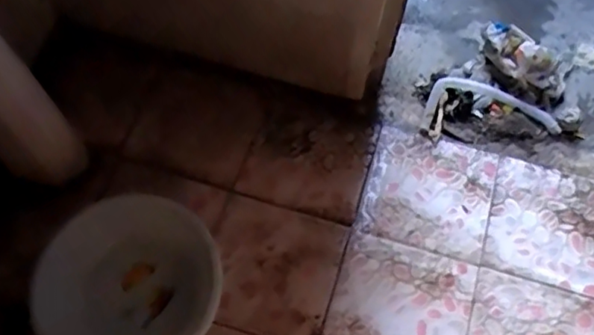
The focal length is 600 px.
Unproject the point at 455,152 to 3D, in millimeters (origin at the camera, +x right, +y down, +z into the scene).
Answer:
(389, -36, 1468)

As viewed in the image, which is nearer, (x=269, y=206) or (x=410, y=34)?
(x=269, y=206)

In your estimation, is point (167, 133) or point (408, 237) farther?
point (167, 133)

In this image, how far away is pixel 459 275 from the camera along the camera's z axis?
1315 mm

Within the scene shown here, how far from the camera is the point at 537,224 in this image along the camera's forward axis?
1382 mm

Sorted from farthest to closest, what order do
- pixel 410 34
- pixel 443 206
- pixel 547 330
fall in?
pixel 410 34
pixel 443 206
pixel 547 330

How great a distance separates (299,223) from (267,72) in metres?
0.471

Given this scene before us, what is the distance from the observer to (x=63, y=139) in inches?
55.77

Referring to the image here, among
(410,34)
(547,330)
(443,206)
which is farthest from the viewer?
(410,34)

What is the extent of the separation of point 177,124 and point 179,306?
50.5 cm

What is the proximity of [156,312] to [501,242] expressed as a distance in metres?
0.790

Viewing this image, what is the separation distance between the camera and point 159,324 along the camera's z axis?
4.018 ft

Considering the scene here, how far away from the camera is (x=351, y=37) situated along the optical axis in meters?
1.322

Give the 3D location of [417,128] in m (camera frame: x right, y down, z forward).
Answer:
(0.301, -0.098, 1.492)

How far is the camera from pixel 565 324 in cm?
127.3

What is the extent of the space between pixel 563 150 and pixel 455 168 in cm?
27.4

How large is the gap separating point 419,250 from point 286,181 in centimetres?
35.0

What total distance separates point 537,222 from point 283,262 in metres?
0.595

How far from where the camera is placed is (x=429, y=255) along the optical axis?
1.348 meters

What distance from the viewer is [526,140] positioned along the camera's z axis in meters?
1.478

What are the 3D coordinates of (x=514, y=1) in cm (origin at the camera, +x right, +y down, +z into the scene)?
(64.1, -48.7, 176.2)

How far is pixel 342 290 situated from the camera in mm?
1312

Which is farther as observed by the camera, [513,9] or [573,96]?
[513,9]
